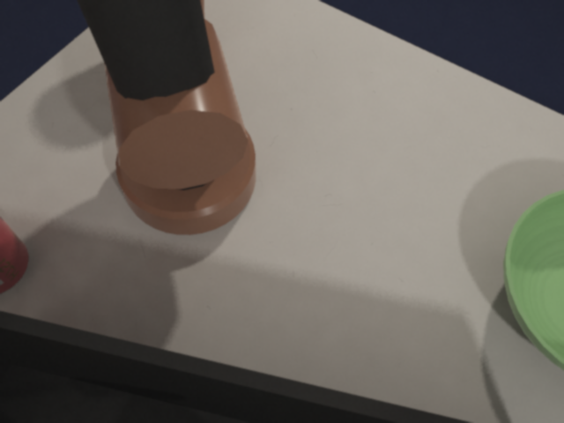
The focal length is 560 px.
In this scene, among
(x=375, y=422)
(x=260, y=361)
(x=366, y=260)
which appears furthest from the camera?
(x=366, y=260)

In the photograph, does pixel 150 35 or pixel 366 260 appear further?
pixel 366 260

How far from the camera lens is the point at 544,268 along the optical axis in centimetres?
44.8

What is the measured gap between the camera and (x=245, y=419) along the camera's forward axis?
0.379m

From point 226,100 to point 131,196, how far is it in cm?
12.5

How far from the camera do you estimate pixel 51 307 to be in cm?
42.9

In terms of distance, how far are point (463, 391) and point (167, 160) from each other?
264mm

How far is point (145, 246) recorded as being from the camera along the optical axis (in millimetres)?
455

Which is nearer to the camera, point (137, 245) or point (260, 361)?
point (260, 361)

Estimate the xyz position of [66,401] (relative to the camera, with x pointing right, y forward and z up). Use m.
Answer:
(-0.150, 0.393, -0.132)

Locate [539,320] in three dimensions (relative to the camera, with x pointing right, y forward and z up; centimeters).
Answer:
(19.5, 42.7, -8.2)

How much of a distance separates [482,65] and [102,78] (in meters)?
1.327

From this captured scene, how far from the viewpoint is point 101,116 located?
1.698 feet

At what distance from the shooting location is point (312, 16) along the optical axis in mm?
588

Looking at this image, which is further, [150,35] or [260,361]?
[260,361]

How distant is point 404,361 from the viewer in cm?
41.5

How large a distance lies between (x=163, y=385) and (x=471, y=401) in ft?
0.715

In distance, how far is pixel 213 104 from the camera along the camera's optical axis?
351mm

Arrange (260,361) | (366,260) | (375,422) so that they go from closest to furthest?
(375,422)
(260,361)
(366,260)

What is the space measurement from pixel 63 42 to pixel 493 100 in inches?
55.21

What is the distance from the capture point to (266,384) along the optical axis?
28.7cm

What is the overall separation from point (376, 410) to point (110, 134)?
0.347 m

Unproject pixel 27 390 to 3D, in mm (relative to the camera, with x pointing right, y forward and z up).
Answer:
(-178, 396, -126)
